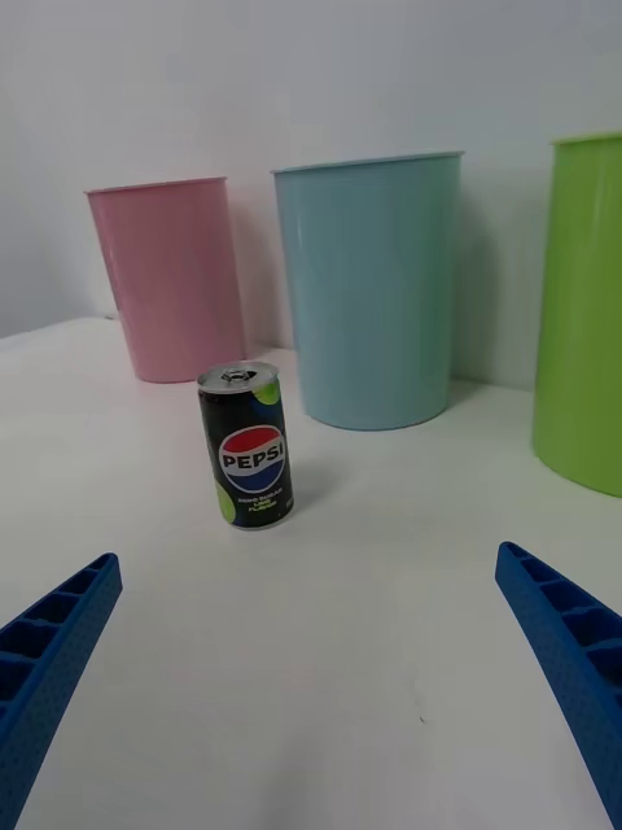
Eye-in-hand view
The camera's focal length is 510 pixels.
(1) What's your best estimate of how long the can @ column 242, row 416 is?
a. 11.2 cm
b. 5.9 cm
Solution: a
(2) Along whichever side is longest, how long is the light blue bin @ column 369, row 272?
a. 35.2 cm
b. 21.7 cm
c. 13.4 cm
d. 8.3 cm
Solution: b
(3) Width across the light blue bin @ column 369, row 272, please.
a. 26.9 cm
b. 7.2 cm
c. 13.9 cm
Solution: c
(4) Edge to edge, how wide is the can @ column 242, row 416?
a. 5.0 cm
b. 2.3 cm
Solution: a
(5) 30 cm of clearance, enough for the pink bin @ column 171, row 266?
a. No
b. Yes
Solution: b
